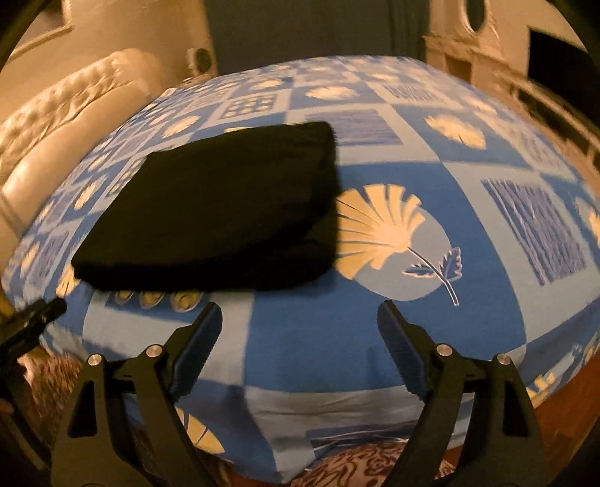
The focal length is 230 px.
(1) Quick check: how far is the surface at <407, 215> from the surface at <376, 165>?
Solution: 8.9 centimetres.
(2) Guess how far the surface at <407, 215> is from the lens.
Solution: 20.4 centimetres.
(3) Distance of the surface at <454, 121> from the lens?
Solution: 33.8 centimetres.
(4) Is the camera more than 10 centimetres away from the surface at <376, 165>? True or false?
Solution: True.
